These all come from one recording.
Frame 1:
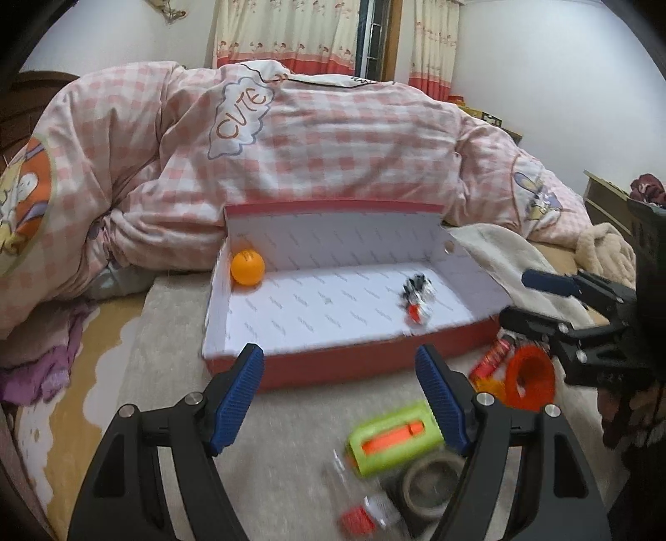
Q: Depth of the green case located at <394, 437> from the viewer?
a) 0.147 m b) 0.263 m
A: a
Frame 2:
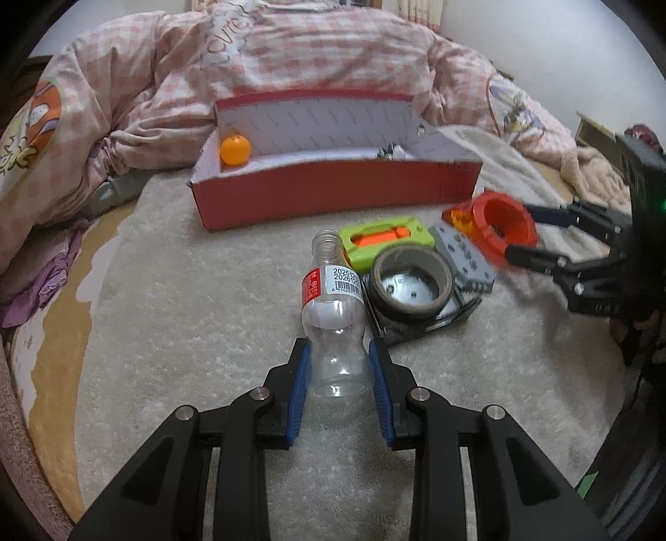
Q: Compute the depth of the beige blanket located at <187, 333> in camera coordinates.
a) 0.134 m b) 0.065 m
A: a
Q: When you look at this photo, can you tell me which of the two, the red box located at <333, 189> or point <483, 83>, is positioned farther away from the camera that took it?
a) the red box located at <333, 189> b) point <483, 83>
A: b
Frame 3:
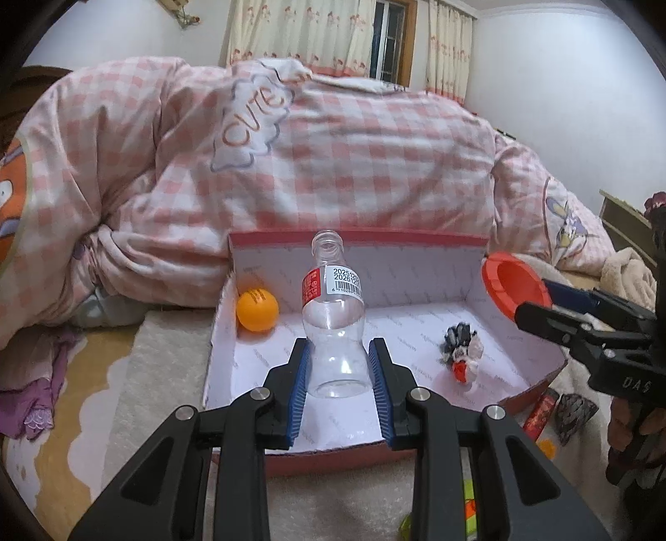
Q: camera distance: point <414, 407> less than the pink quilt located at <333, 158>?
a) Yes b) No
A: a
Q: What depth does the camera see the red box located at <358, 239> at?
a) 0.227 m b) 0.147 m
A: a
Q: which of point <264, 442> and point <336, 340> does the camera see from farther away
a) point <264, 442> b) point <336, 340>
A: b
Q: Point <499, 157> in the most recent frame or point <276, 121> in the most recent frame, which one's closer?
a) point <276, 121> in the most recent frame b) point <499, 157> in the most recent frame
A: a
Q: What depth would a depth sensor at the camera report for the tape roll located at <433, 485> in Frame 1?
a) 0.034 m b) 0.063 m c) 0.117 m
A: c
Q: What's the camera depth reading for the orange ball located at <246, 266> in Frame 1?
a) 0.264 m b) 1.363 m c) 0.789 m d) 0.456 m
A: a
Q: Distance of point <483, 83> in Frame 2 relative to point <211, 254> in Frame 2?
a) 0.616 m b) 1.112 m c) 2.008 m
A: a
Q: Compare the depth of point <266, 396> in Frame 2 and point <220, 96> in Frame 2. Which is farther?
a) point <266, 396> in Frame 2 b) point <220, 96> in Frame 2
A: b
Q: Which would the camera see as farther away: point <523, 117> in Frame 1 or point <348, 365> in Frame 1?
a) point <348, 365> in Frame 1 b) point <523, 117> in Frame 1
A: b
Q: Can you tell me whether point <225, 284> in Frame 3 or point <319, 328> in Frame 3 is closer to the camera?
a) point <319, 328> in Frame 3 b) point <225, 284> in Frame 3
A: a
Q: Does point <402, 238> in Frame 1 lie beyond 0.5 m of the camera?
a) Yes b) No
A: b
